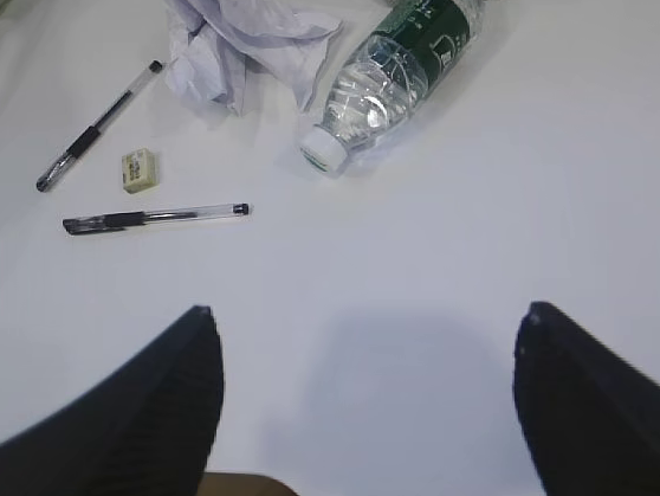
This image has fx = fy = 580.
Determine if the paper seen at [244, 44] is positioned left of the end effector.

yes

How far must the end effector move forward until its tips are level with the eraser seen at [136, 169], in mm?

The eraser seen at [136, 169]: 334 millimeters.

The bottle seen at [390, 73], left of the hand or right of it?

It's right for the bottle seen at [390, 73].

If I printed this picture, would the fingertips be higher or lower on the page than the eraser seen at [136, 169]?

In the picture, the fingertips appear lower than the eraser seen at [136, 169].

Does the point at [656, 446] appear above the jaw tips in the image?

No.

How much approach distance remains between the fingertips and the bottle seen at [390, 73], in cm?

30.0 centimeters in the pointing direction.

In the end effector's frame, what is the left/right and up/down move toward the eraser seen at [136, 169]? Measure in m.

Move 0.174 meters left and 0.096 meters down.

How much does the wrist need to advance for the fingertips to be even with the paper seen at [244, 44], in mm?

Estimated 375 millimeters.

